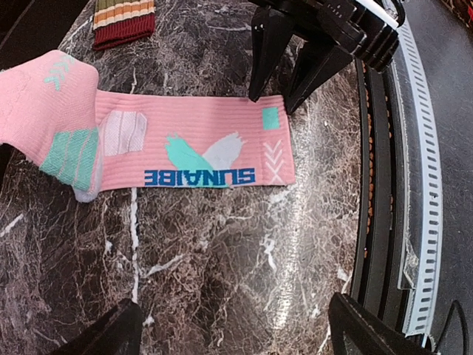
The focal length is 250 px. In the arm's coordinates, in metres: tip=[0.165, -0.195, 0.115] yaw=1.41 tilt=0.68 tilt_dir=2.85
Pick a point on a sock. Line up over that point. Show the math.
Sock: pixel (122, 21)
Going straight down, the gripper lands at: (222, 278)
Error right in the image ≈ -0.117 m
Error up in the image ≈ 0.267 m
Image right, in the arm's axes = (cos(yaw), sin(yaw)) = (cos(1.41), sin(1.41)) = (0.160, 0.987)
Image up, in the arm's axes = (-sin(yaw), cos(yaw)) = (-0.987, 0.160)
Move = error right * image right + error up * image up = -0.117 * (0.160, 0.987) + 0.267 * (-0.987, 0.160) = (-0.282, -0.073) m
Goal = tip + move = (0.165, -0.195) + (-0.282, -0.073) = (-0.117, -0.268) m
Length of the move = sqrt((-0.282)^2 + (-0.073)^2) = 0.291 m
Lined up before moving (within 0.02 m)? 0.291 >= 0.02, so no
